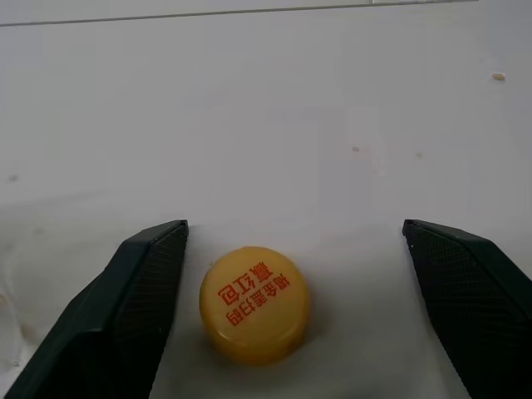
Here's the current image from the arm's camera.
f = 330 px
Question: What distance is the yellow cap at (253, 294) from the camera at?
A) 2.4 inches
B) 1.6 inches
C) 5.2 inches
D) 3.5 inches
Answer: D)

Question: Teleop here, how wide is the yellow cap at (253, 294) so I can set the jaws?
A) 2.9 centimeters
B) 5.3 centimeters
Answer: A)

